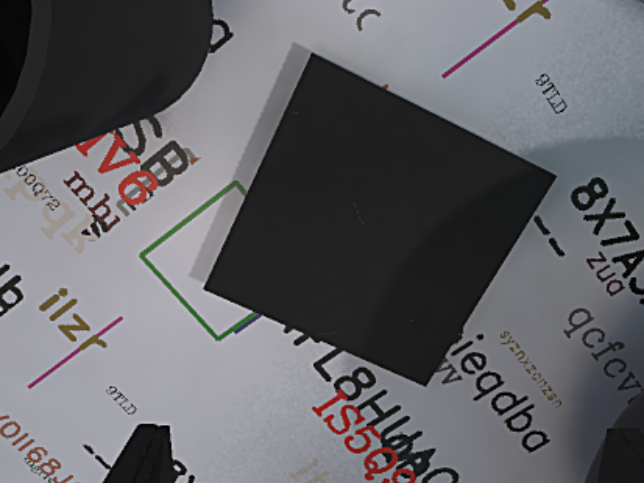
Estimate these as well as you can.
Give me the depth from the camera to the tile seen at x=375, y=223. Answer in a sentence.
From the look of it, the tile seen at x=375, y=223 is 20.5 cm from the camera.
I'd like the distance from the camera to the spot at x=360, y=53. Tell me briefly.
The spot at x=360, y=53 is at a depth of 18.9 cm.
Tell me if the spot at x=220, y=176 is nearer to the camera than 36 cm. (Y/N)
Y.
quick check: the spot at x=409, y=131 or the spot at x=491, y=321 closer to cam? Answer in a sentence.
Between the spot at x=491, y=321 and the spot at x=409, y=131, the nearer to the camera turns out to be the spot at x=409, y=131.
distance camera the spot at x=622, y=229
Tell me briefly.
The scene depth at the spot at x=622, y=229 is 21.0 cm.
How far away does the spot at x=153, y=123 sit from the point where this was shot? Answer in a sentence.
Relative to the camera, the spot at x=153, y=123 sits at a depth of 20.0 cm.
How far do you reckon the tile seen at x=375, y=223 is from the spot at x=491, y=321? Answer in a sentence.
The Euclidean distance from the tile seen at x=375, y=223 to the spot at x=491, y=321 measures 6.6 cm.
